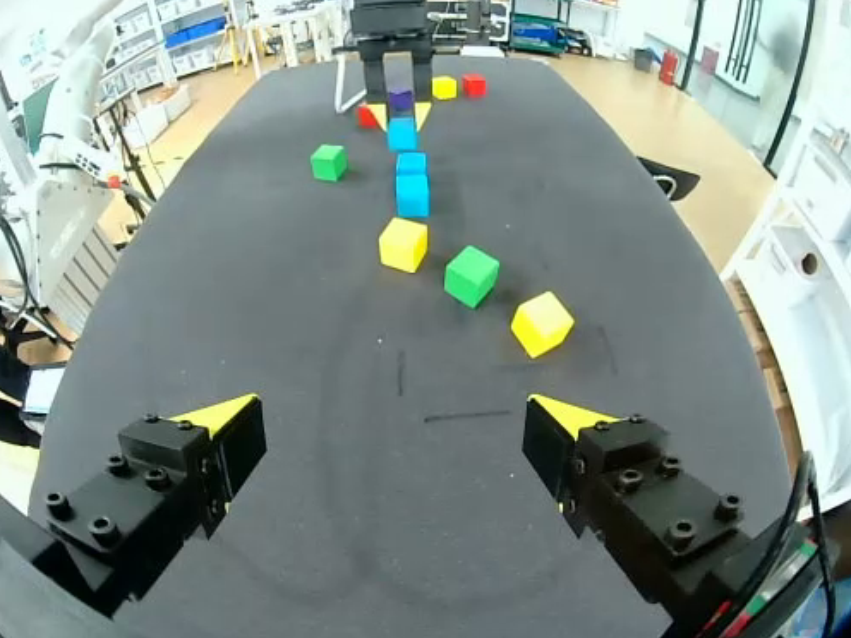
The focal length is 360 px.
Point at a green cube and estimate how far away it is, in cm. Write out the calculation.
Location: (474, 270)
Endpoints: (454, 298), (485, 254)
Span in the image = sqrt((485 - 454)^2 + (298 - 254)^2) = 54 px
Physical span ≈ 4.1 cm
Depth = focal length * physical span / span in the image = 360 * 4.1 / 54 = 27.3 cm
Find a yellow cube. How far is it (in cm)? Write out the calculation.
Location: (402, 244)
Endpoints: (395, 268), (410, 222)
Span in the image = sqrt((410 - 395)^2 + (268 - 222)^2) = 48 px
Physical span ≈ 4.0 cm
Depth = focal length * physical span / span in the image = 360 * 4.0 / 48 = 30.0 cm
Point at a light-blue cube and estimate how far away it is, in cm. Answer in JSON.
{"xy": [414, 191], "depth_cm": 33.4}
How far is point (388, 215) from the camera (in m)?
0.358
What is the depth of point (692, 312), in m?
0.262
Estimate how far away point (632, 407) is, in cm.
21.5
